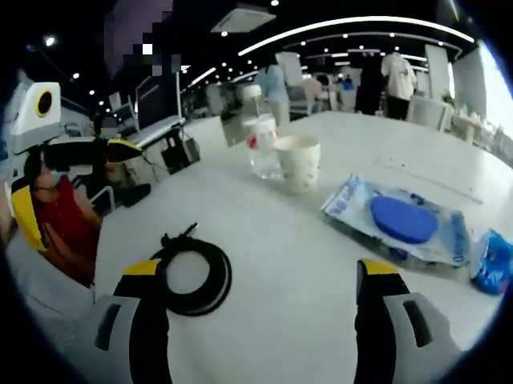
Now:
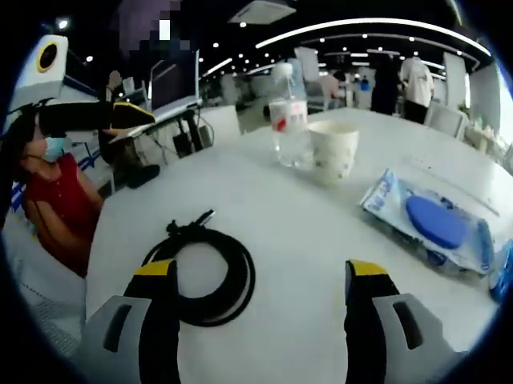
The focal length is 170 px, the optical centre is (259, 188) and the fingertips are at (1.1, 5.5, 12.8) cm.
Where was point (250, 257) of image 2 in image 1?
[228, 260]
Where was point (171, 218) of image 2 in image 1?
[163, 231]
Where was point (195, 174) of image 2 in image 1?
[183, 190]
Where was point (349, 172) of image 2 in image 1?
[315, 180]
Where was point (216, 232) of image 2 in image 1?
[201, 241]
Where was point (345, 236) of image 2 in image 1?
[309, 239]
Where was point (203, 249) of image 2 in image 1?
[192, 256]
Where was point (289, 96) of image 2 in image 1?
[258, 115]
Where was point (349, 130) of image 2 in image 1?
[311, 144]
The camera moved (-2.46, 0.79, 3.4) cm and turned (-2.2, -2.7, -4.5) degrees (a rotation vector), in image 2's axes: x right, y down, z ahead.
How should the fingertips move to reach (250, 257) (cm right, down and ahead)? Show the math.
In image 1: (228, 260)
Lens distortion: too large to triangulate
Estimated depth ~ 14.5 cm
Right of the camera ~ -0.9 cm
Down from the camera ~ 6.3 cm
Offset = (right, down, depth) - fingertips = (-0.9, 6.3, 14.5) - (1.1, 5.5, 12.8) = (-2.0, 0.8, 1.7) cm
Between the fingers? no
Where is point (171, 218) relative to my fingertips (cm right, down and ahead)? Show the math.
In image 1: (163, 231)
Lens distortion: too large to triangulate
Estimated depth ~ 21.8 cm
Right of the camera ~ -12.7 cm
Down from the camera ~ 4.2 cm
Offset = (right, down, depth) - fingertips = (-12.7, 4.2, 21.8) - (1.1, 5.5, 12.8) = (-13.8, -1.3, 9.0) cm
Between the fingers? no
